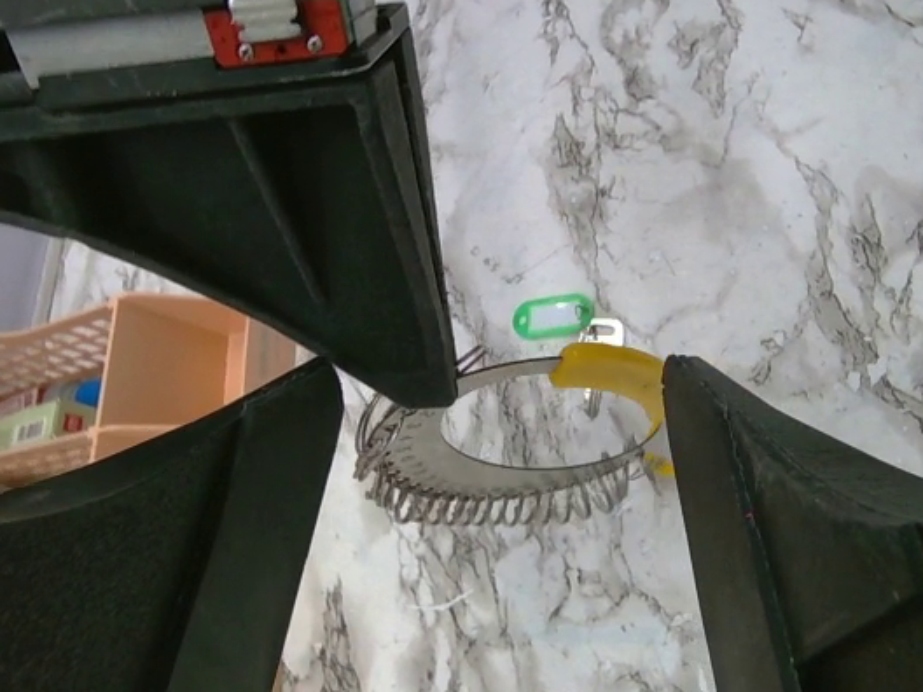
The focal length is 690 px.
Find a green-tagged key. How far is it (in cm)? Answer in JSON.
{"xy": [549, 317], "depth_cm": 38.4}
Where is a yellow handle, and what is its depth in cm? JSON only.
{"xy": [626, 373], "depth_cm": 20.2}
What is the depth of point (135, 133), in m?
0.121
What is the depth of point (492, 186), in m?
0.434
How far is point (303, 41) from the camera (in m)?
0.097
